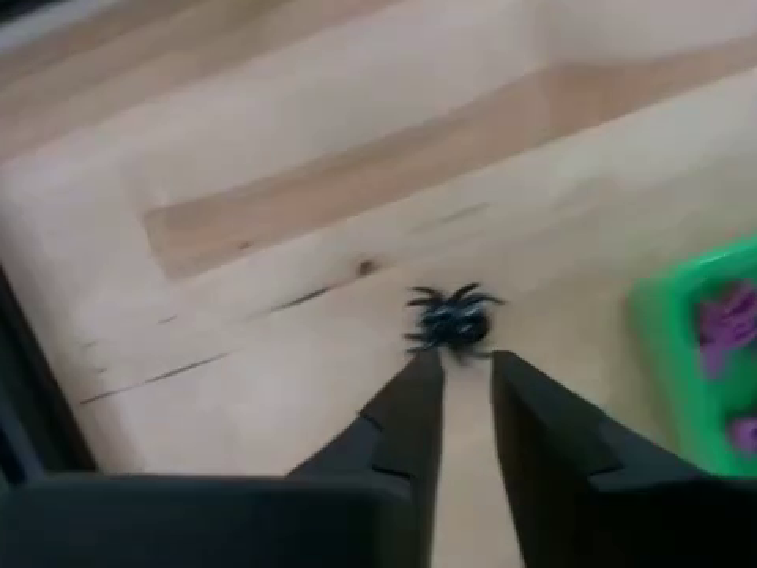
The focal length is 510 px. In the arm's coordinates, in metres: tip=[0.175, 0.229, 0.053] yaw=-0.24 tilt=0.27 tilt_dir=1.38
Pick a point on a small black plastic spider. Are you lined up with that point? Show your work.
Small black plastic spider: pixel (451, 322)
Spot straight below the gripper: (459, 331)
Error right in the picture: about -0.002 m
Error up in the picture: about 0.003 m
Picture right, in the arm's axes = (cos(yaw), sin(yaw)) = (cos(-0.24), sin(-0.24)) = (0.971, -0.238)
Picture up, in the arm's axes = (-sin(yaw), cos(yaw)) = (0.238, 0.971)
Move = error right * picture right + error up * picture up = -0.002 * (0.971, -0.238) + 0.003 * (0.238, 0.971) = (-0.001, 0.003) m
Goal = tip + move = (0.175, 0.229) + (-0.001, 0.003) = (0.174, 0.232) m
Distance to move = sqrt((-0.001)^2 + 0.003^2) = 0.003 m
Lined up (within 0.02 m)? 0.003 < 0.02, so yes
